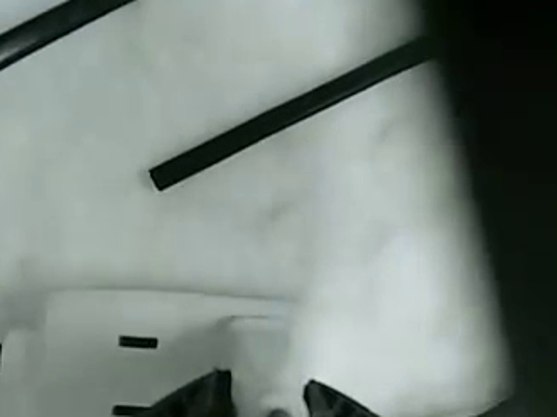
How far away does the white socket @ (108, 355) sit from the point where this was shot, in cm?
~14.1 cm.
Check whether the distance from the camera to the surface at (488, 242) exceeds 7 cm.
Yes.
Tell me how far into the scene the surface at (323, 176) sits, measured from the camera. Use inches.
~5.5 in.
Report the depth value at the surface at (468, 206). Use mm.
~139 mm.
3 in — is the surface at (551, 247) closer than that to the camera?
No.
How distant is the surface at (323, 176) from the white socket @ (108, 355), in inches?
~2.0 in.
